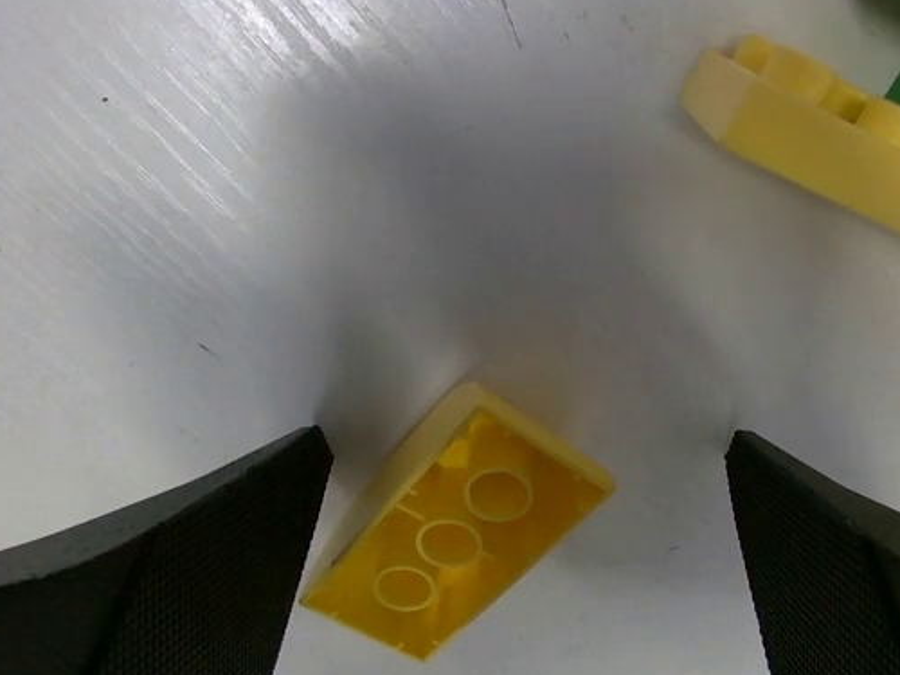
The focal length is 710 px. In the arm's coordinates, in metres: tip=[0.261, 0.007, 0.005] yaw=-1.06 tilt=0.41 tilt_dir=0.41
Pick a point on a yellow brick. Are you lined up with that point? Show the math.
Yellow brick: at (456, 524)
Going straight down, the gripper lands at: (524, 441)
Error right in the picture ≈ -0.013 m
Error up in the picture ≈ -0.004 m
Picture right, in the arm's axes = (cos(yaw), sin(yaw)) = (cos(-1.06), sin(-1.06)) = (0.489, -0.872)
Picture up, in the arm's axes = (-sin(yaw), cos(yaw)) = (0.872, 0.489)
Move = error right · picture right + error up · picture up = -0.013 · (0.489, -0.872) + (-0.004) · (0.872, 0.489) = (-0.010, 0.009) m
Goal = tip + move = (0.261, 0.007) + (-0.010, 0.009) = (0.251, 0.016) m
Length of the move = √((-0.010)² + 0.009²) = 0.013 m
Lined up (within 0.02 m)? 0.013 < 0.02, so yes
